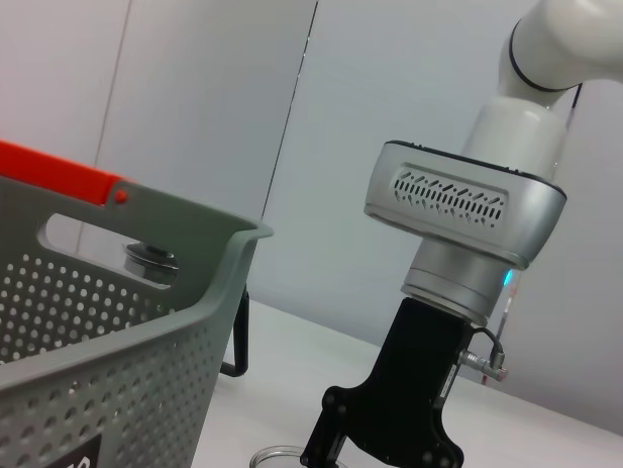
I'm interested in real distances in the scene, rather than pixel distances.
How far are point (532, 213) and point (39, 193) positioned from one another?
32.7 centimetres

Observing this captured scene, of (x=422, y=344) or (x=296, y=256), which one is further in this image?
(x=296, y=256)

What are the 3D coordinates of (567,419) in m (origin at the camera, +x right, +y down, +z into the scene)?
(0.324, 0.235, 0.789)

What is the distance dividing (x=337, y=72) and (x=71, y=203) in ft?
1.901

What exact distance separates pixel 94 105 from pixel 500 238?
0.394m

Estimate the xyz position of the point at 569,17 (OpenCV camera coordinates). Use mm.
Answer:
(169, -141, 411)

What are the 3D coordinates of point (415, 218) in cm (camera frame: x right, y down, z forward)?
(6.7, -1.0, 39.7)

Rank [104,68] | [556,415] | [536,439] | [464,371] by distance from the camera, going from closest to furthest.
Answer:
[104,68], [536,439], [556,415], [464,371]

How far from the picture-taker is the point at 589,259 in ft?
2.782

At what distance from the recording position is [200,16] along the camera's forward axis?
684 millimetres

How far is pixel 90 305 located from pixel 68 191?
0.081m

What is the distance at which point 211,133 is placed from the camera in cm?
77.2

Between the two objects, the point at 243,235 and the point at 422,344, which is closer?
the point at 243,235

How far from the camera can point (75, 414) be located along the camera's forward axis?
0.221 metres

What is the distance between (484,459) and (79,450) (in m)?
0.467

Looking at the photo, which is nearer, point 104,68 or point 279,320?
point 104,68

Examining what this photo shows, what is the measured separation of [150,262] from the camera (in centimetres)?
54.4

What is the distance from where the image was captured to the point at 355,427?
41.0 centimetres

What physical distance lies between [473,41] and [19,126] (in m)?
0.619

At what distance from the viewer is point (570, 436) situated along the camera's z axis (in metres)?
0.735

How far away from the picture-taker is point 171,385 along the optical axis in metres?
0.292

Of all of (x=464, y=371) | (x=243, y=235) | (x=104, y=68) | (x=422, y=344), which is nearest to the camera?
(x=243, y=235)

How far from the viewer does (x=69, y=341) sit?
42.8cm
